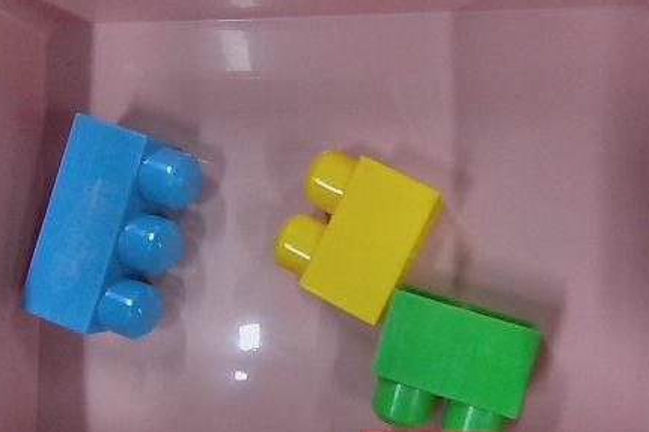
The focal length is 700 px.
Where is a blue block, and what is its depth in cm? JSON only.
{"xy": [107, 238], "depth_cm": 31.3}
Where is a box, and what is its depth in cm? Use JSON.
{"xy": [562, 63], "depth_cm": 31.5}
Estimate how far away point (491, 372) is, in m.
0.288
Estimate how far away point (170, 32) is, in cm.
34.4
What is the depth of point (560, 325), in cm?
31.7
